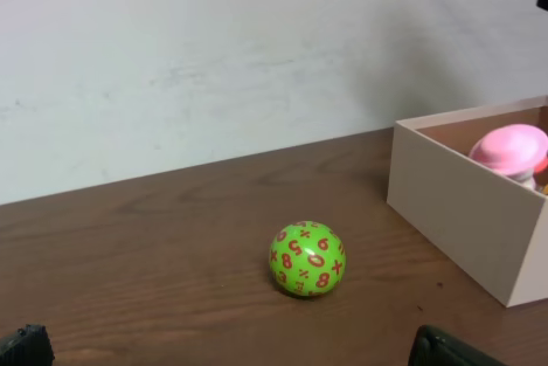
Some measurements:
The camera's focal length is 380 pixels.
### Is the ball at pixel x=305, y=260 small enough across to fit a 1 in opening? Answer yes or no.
no

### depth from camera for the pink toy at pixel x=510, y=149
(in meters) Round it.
0.33 m

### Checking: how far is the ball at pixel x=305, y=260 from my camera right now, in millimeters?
309 mm

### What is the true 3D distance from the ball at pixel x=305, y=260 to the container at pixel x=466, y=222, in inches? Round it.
6 in

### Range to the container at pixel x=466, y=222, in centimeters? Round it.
33 cm

